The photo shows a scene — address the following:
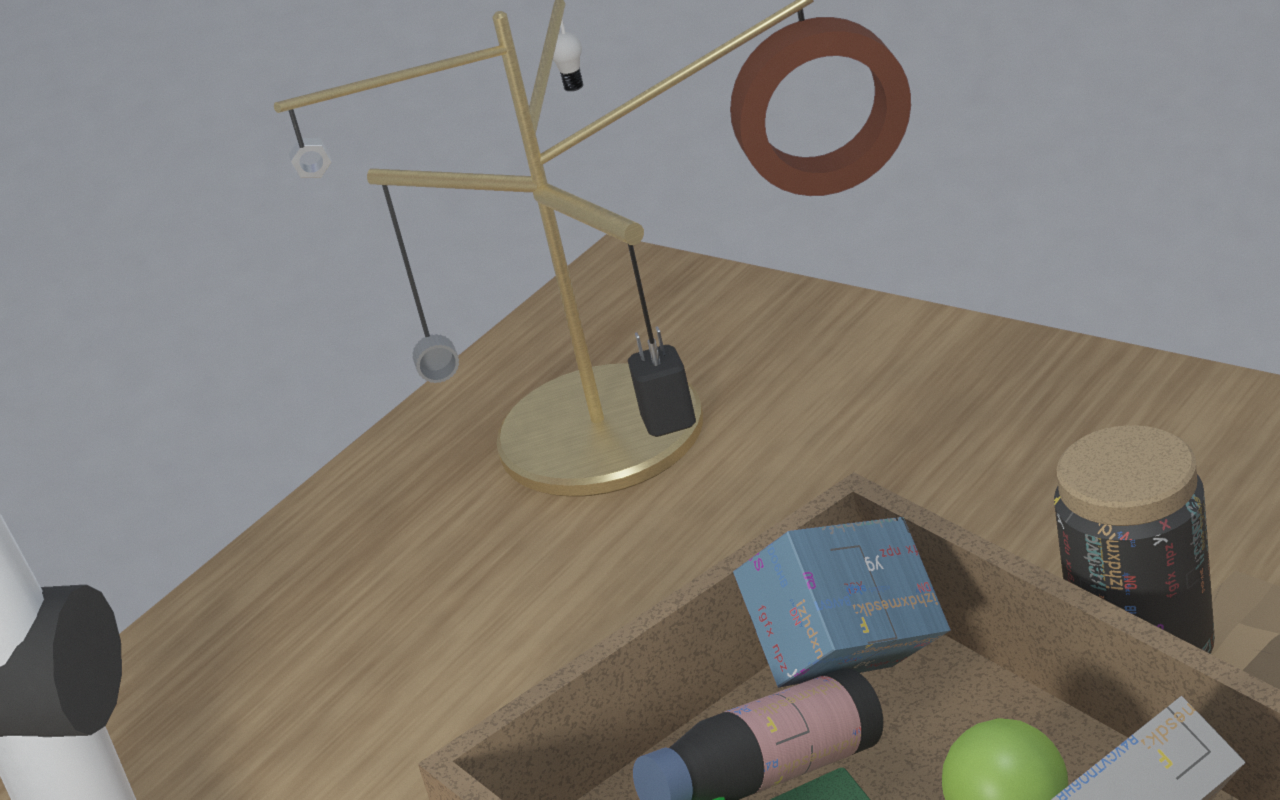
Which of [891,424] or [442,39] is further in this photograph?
[442,39]

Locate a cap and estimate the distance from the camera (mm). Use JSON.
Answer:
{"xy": [435, 358], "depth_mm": 1516}

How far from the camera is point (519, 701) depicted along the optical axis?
1178 mm

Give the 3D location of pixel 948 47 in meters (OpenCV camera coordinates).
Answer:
(0.430, -0.491, 3.239)

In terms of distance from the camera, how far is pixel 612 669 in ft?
3.936

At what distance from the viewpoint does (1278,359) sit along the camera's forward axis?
2471mm

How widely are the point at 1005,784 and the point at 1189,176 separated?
1862 millimetres

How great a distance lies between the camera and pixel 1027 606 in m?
1.191

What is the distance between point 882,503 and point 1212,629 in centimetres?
18.5

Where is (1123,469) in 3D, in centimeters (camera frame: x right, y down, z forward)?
(24.2, 3.5, 116.4)

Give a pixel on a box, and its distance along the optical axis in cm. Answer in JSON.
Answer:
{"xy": [840, 599], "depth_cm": 115.3}

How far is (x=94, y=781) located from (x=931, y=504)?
51.5 centimetres

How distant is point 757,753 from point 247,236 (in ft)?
7.130

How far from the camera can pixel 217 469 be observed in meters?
2.691

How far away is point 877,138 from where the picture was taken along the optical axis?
4.628 feet

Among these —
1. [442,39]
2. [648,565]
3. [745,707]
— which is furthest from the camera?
[442,39]

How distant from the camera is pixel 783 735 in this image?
112.4 centimetres

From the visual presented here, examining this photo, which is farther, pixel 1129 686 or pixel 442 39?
pixel 442 39

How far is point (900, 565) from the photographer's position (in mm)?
1189
